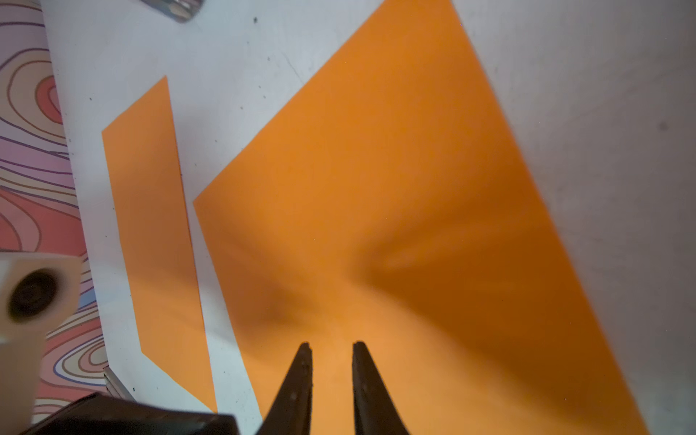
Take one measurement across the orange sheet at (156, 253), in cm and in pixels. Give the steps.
Actual size ≈ 29.7 cm
Opposite edges: (134, 103), (176, 381)
Size in pixels = sqrt((176 - 134)^2 + (381 - 103)^2) = 281 px
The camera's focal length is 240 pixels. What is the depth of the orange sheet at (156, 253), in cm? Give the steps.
Depth = focal length * actual size / size in pixels = 240 * 29.7 / 281 = 25.4 cm
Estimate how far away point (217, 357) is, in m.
0.22
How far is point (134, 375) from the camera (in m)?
0.40
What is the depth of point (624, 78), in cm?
6.6
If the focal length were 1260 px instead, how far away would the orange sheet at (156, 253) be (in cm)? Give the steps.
Depth = focal length * actual size / size in pixels = 1260 * 29.7 / 281 = 133.2 cm
